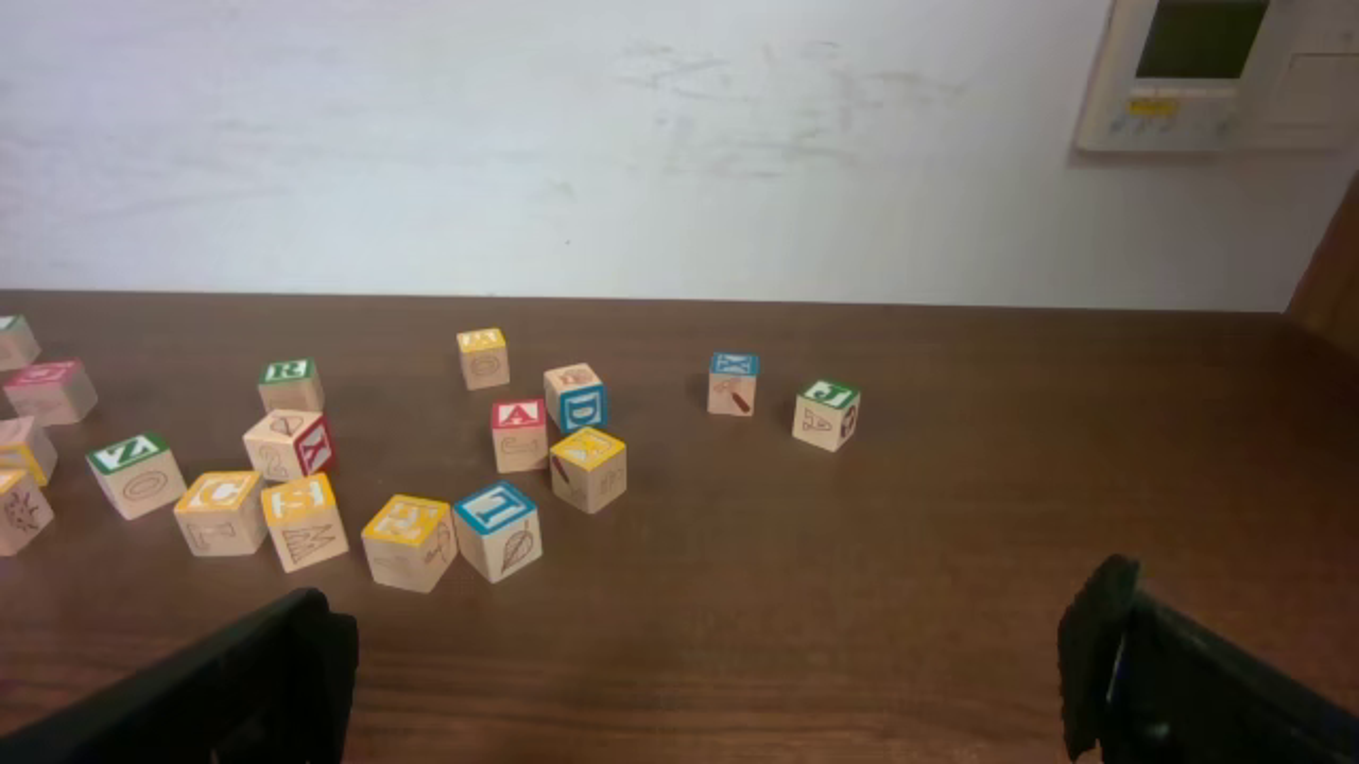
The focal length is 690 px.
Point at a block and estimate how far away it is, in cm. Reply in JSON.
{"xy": [408, 533], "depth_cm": 31.4}
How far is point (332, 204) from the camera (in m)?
0.594
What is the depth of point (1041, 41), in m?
0.534
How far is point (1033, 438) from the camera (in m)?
0.449
